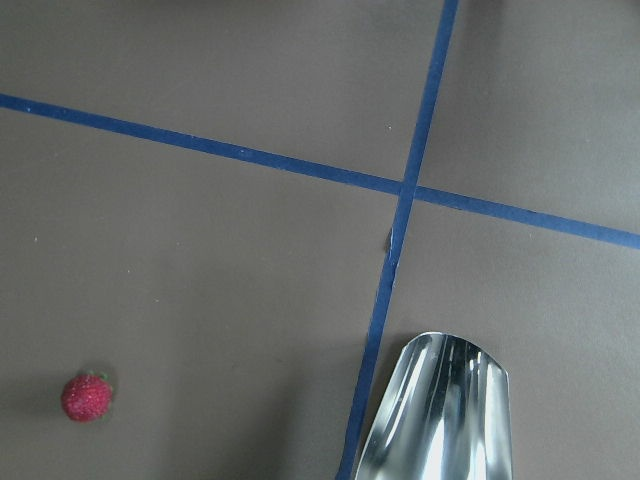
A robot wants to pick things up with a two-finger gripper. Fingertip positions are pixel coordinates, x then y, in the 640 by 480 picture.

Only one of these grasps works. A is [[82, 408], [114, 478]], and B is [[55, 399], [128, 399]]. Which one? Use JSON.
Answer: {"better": "B", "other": "finger_hits_object"}

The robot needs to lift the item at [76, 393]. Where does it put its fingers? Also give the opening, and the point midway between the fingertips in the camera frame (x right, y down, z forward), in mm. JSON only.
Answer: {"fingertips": [[74, 361], [108, 428]], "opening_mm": 53, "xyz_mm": [-162, 110, 325]}

